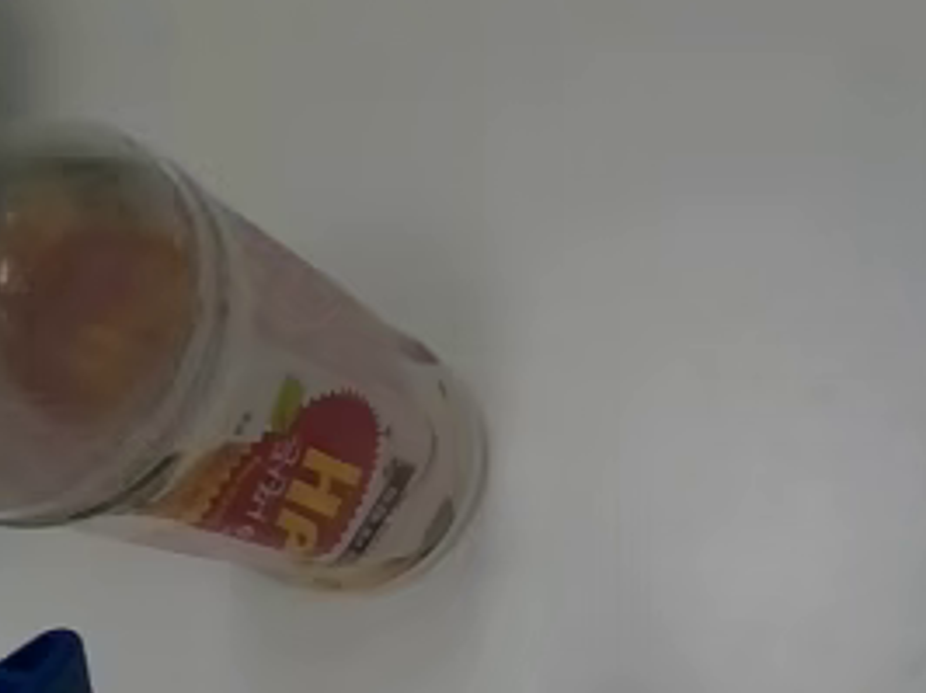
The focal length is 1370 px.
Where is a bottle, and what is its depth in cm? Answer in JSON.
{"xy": [134, 374], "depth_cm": 20.8}
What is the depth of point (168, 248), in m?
0.21
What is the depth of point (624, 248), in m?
0.36
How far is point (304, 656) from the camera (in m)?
0.35
